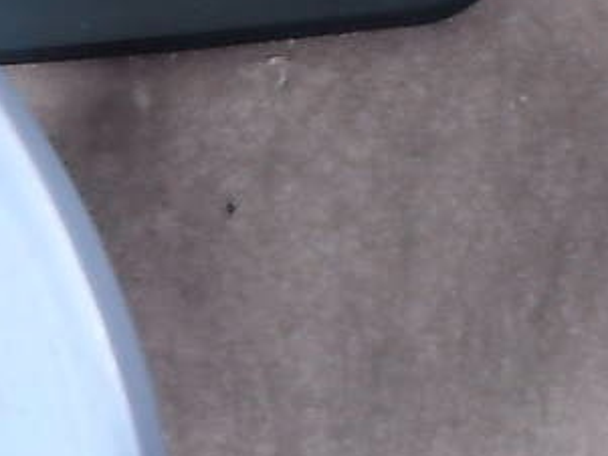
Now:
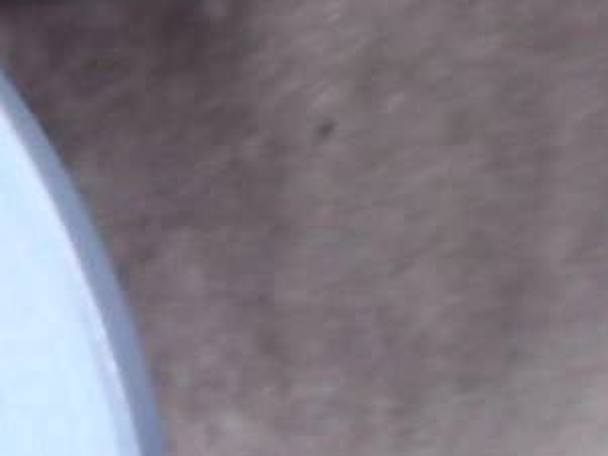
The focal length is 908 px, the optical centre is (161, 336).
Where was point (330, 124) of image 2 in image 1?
[233, 204]
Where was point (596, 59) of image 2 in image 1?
[452, 165]
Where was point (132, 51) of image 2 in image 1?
[65, 130]
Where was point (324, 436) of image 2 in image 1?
out of view
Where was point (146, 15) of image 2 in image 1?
[80, 99]
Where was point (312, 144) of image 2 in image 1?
[217, 220]
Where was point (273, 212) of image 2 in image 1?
[181, 278]
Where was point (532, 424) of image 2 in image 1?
out of view
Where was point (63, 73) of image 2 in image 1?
hidden
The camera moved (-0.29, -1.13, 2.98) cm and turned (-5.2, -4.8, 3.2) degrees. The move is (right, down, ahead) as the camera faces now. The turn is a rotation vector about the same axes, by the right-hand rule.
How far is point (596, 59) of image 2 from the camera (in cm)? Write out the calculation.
In image 1: (452, 165)
Lens distortion: small
Corrected for the turn = (452, 165) rotated by (5.2, 4.8, -3.2) degrees = (533, 52)
Disparity in x = 533 - 596 = -63 px
Pixels from centre = 533 - 161 = 372 px
Depth = (focal length * move right - pixels from centre * move ahead) / disparity = (908 * (-0.29) - 372 * 2.98) / (-63) = (-263.32 - 1108.56) / (-63) = -1371.88 / (-63) = 21.8 cm
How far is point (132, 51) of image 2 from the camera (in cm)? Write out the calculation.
In image 1: (65, 130)
Lens distortion: small
Corrected for the turn = (65, 130) rotated by (5.2, 4.8, -3.2) degrees = (126, 47)
Disparity in x = 126 - 132 = -6 px, too small to triangulate
Depth ~ 29.4 cm
